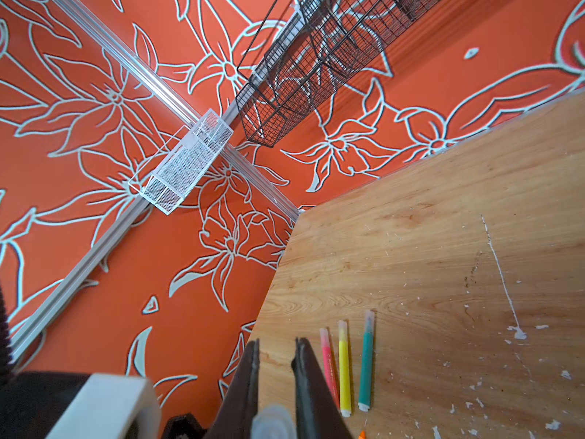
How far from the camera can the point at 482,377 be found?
0.292m

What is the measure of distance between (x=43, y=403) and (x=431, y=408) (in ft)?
1.214

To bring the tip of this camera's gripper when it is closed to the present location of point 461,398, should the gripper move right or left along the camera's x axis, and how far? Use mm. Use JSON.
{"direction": "right", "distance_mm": 196}

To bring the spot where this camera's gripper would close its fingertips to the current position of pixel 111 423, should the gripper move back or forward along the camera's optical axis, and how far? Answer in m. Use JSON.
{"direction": "back", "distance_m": 0.023}

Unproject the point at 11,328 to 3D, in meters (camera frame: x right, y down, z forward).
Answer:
(-0.528, 0.191, 0.435)

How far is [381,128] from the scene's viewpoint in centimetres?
59.9

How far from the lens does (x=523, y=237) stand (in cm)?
34.4

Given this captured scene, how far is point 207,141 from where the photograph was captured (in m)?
0.679

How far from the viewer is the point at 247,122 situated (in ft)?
2.324

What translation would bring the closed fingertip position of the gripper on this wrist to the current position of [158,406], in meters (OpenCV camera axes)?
(-0.043, 0.018, -0.005)

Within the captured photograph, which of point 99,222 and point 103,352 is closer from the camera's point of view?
point 103,352

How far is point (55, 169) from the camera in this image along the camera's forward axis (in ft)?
1.730

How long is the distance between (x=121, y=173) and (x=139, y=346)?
1.312 ft

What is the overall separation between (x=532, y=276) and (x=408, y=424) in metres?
0.223

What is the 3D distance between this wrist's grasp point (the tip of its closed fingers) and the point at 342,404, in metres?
0.353

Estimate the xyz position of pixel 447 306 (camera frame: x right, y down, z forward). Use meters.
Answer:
(0.215, 0.113, 0.360)

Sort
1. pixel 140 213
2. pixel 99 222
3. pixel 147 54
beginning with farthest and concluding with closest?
pixel 147 54 → pixel 140 213 → pixel 99 222

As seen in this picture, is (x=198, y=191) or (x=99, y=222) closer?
(x=99, y=222)

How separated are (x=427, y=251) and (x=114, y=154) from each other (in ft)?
2.451

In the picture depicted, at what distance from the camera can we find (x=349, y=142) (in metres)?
0.656

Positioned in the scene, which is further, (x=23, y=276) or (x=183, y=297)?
(x=183, y=297)

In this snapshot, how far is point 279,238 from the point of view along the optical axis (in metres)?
0.889

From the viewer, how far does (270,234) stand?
0.867m

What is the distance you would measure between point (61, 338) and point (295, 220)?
2.301 feet

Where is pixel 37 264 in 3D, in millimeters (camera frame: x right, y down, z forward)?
(-525, 87, 476)

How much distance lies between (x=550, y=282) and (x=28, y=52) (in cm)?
105.6

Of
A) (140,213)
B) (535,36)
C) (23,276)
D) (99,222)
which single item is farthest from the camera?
(140,213)
